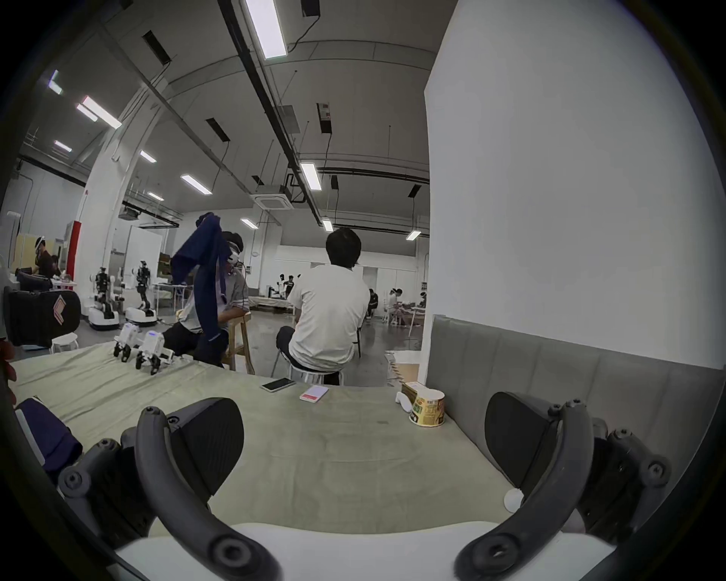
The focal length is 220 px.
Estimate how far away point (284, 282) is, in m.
8.428
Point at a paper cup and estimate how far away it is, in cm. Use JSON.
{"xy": [427, 412], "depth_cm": 65.1}
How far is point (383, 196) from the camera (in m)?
8.472
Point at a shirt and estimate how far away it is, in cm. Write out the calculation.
Pixel: (331, 297)
Edge pixels: (307, 367), (339, 266)
Size in the image = sqrt((339 - 307)^2 + (367 - 266)^2) = 106 px
Physical size: about 59.7 cm
Distance = focal length * physical size / size in the image = 220 * 59.7 / 106 = 123.9 cm
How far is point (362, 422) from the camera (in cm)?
66.6
